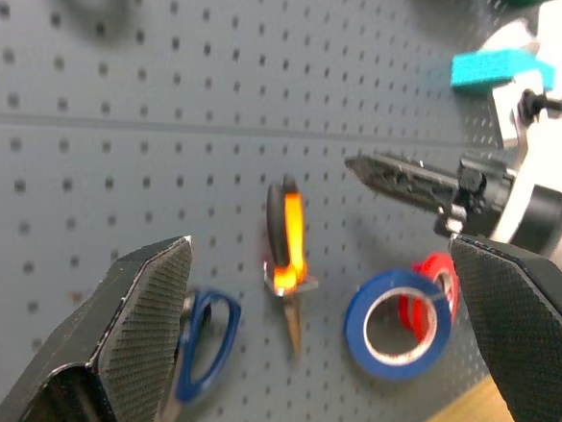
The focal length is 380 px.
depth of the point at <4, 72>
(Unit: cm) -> 22.2 cm
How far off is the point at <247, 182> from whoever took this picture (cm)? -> 32.0 cm
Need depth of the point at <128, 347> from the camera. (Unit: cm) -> 6.7 cm
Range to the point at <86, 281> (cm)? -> 25.9 cm
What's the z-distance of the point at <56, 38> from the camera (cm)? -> 23.4 cm
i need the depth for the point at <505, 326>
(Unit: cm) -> 7.8 cm
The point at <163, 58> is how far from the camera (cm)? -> 27.1 cm
